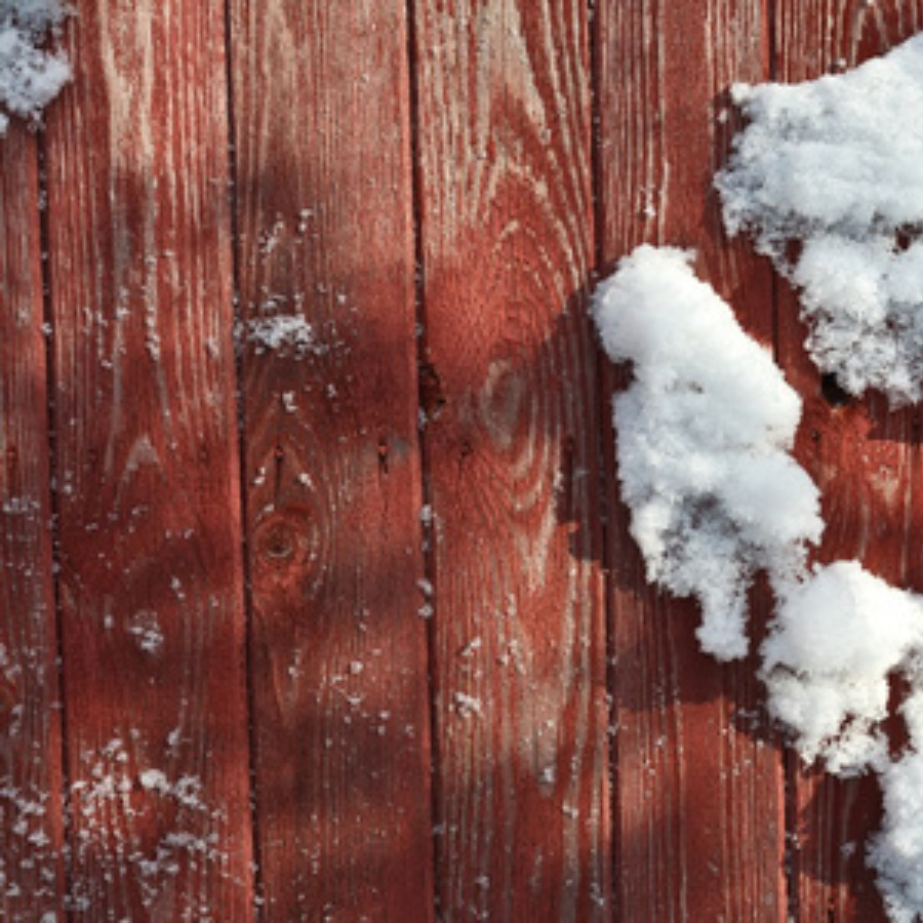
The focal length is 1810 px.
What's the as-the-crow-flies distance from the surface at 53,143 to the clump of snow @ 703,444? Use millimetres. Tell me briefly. Around 346 millimetres, point to point.
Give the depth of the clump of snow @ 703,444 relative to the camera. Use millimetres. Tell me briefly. Roughly 875 millimetres from the viewpoint.
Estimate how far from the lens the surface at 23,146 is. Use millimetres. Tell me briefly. 875 millimetres from the camera.
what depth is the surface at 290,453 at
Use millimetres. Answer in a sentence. It's roughly 880 millimetres from the lens.
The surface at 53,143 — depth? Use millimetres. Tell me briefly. 875 millimetres, roughly.
